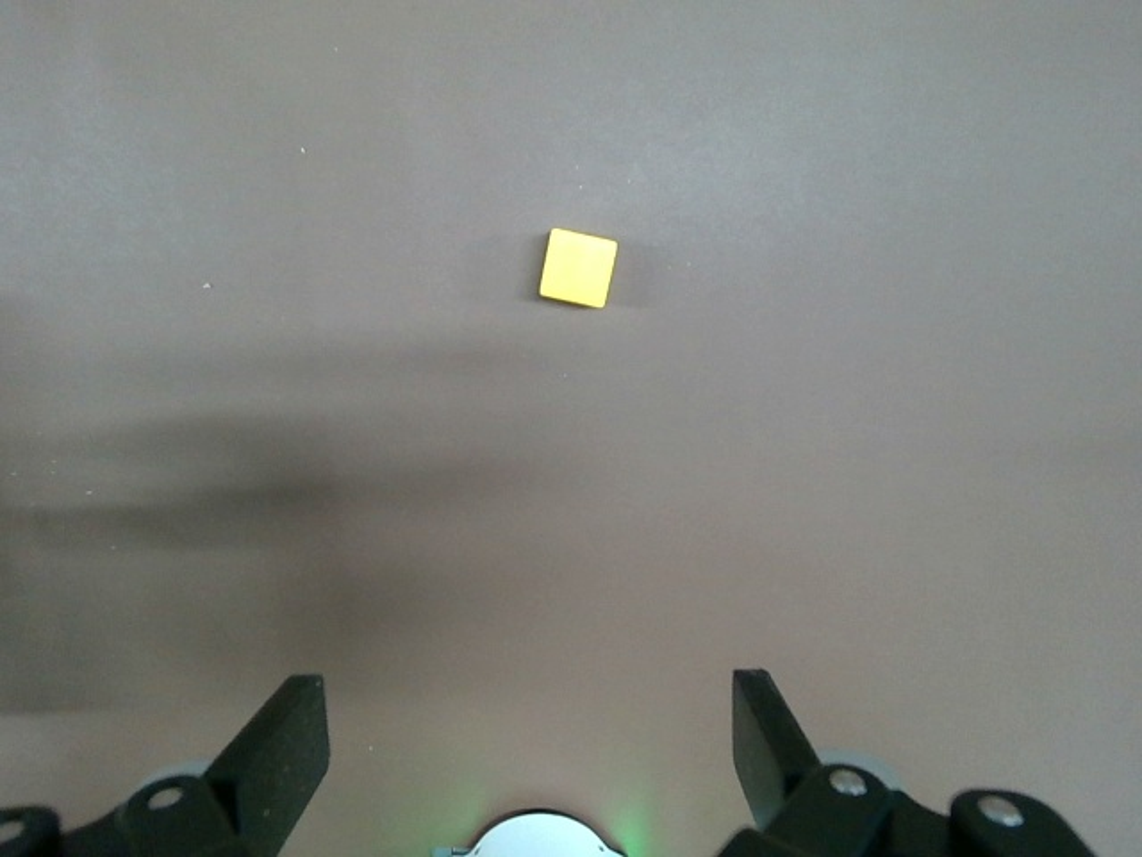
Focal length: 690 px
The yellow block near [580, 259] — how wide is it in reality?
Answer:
About 5.0cm across.
